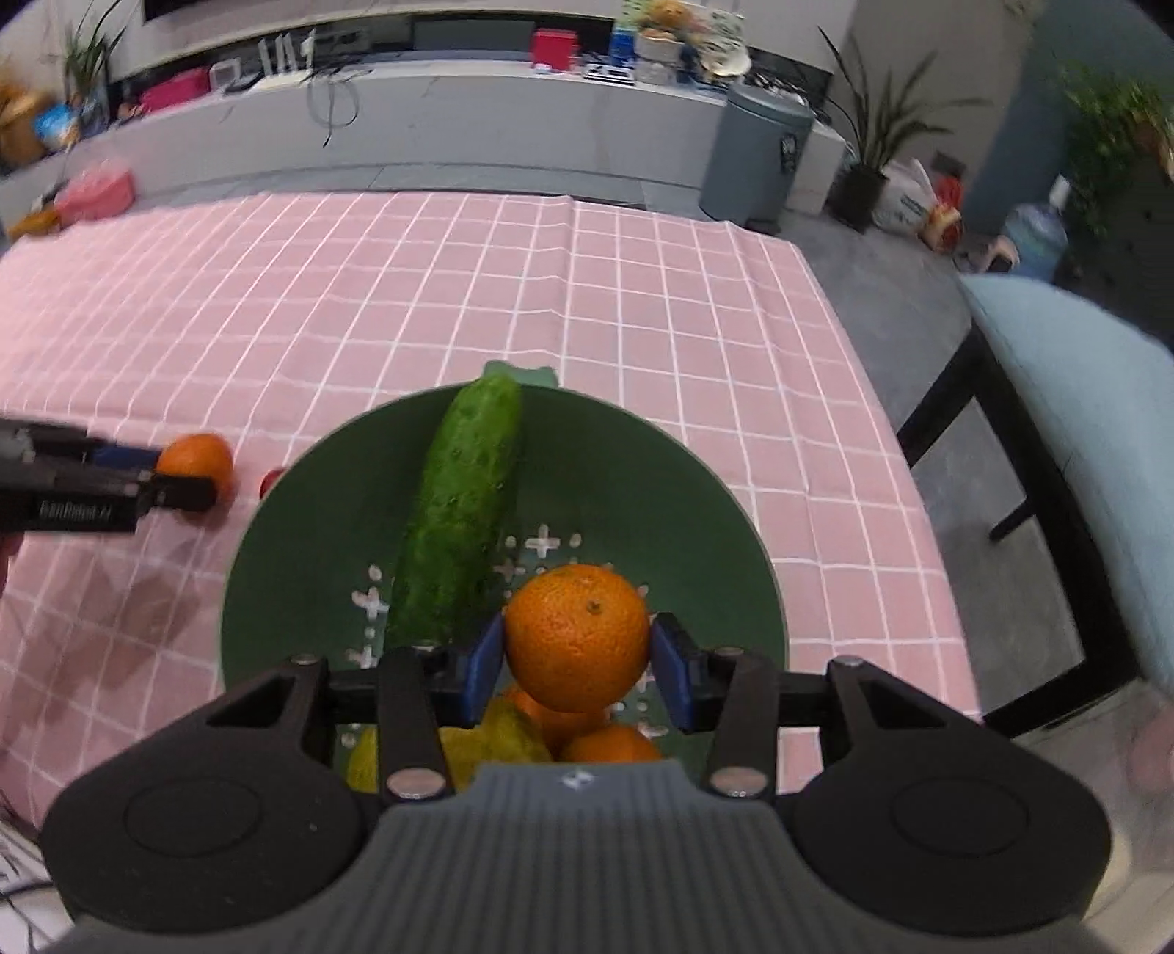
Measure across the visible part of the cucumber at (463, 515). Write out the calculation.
Actual span ≈ 3.3 cm
Edge pixels: (414, 503), (501, 525)
Span in pixels = √((501 - 414)² + (525 - 503)²) = 90 px
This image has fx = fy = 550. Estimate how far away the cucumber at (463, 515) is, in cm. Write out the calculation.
Distance = focal length · actual span / span in pixels = 550 · 3.3 / 90 = 20.2 cm
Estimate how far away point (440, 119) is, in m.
1.300
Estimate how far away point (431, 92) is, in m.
1.220
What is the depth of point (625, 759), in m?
0.156
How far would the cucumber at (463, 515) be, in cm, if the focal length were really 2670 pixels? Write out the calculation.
Distance = focal length · actual span / span in pixels = 2670 · 3.3 / 90 = 97.9 cm
